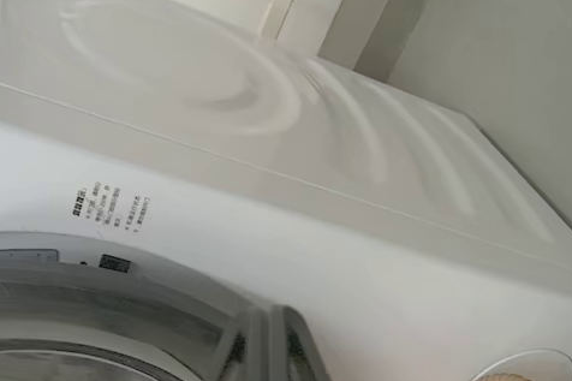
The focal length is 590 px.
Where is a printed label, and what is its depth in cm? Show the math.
Location: (112, 207)
Edge pixels: (76, 196), (146, 216)
Size in the image = sqrt((146 - 76)**2 + (216 - 196)**2) = 73 px
Real size ~ 4.9 cm
Distance from the camera = focal length * real size / size in the image = 590 * 4.9 / 73 = 39.6 cm
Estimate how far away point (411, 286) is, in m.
0.457
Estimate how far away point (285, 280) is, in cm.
44.5
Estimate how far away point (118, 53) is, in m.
0.530
